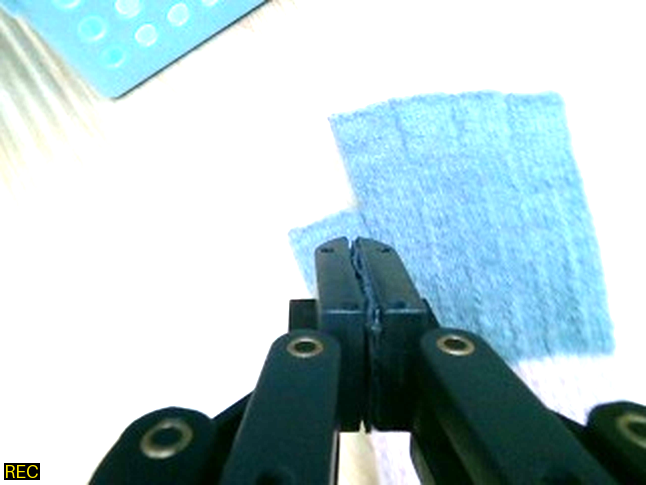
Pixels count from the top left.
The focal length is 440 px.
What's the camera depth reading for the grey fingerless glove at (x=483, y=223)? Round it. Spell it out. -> Six inches.
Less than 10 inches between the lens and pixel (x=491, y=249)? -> Yes.
